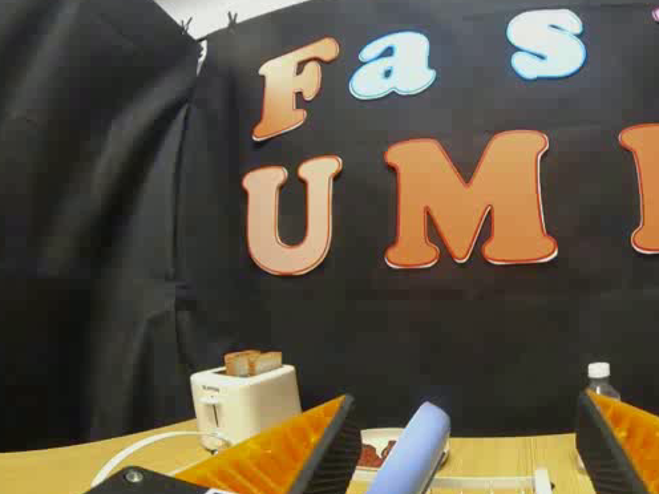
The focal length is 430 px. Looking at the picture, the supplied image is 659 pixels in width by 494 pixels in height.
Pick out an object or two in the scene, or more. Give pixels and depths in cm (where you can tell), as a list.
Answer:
- white toaster (245, 401): 59.8 cm
- wooden table (40, 476)
- clear bottle (602, 383)

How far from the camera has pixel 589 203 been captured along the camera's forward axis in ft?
2.277

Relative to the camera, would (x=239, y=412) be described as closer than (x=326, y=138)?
Yes

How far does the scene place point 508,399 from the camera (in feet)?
2.313

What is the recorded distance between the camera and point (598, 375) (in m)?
0.435

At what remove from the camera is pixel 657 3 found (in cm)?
66.8

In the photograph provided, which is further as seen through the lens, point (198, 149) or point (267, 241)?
point (198, 149)

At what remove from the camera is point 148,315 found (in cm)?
102.8

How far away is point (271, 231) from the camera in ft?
3.282

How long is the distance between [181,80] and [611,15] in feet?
4.003

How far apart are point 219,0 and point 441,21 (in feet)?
3.228

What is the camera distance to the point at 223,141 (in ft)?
3.707

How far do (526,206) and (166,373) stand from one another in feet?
3.105

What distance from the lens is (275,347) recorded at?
948 millimetres

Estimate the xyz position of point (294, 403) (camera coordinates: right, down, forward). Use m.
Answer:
(-0.077, 0.309, 0.723)

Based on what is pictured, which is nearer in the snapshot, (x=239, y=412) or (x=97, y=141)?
(x=239, y=412)

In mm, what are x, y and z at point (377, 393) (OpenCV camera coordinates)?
(80, 334, 822)

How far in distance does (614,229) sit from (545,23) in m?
0.587
